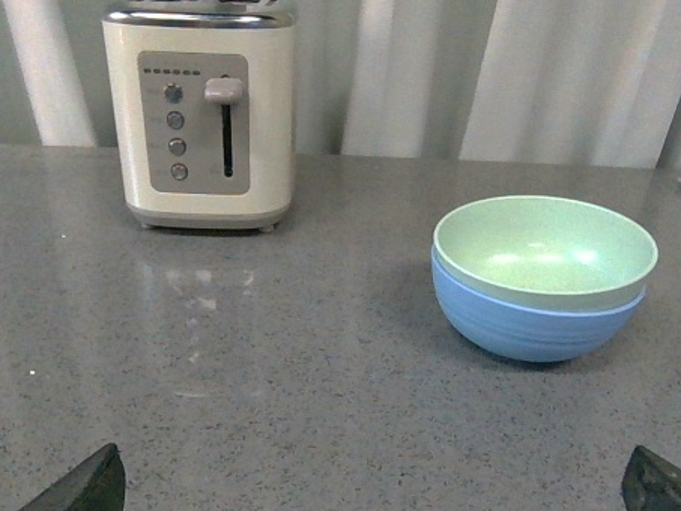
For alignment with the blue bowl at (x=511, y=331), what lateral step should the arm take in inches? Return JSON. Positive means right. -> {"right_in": 4.3}
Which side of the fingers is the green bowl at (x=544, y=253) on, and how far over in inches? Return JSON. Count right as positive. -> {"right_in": 6.5}
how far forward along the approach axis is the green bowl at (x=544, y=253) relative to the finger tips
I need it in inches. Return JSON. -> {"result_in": 13.3}
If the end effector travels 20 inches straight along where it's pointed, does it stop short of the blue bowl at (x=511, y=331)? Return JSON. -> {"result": false}
